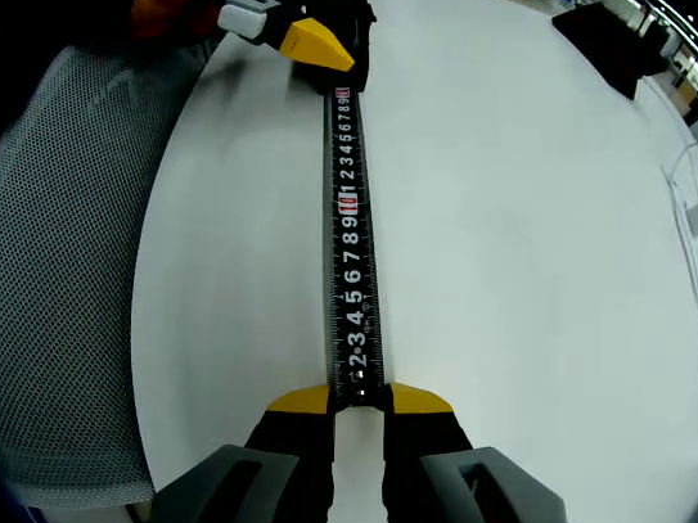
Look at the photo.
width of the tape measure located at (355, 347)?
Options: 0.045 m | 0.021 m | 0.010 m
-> 0.021 m
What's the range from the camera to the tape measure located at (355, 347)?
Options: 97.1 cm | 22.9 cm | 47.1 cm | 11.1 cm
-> 11.1 cm
